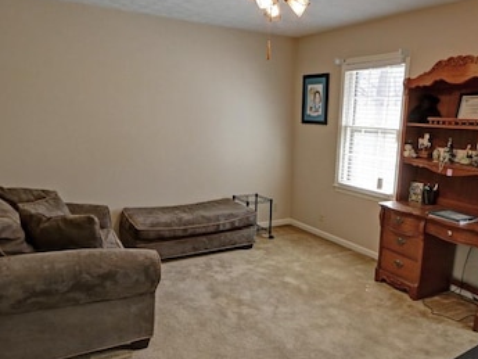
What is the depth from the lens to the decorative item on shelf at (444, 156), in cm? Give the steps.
Edges: (451, 138), (438, 171)
True span across the line of sight ≈ 29.2 cm
Apparent span = √((451 − 438)² + (171 − 138)²) = 35 px
Focal length ≈ 400 px
Depth = focal length × true span ÷ apparent span = 400 × 29.2 ÷ 35 = 333.7 cm
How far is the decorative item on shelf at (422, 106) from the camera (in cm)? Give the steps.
Edges: (408, 114), (440, 114)
True span across the line of sight ≈ 28.3 cm
Apparent span = 440 − 408 = 32 px
Depth = focal length × true span ÷ apparent span = 400 × 28.3 ÷ 32 = 353.8 cm
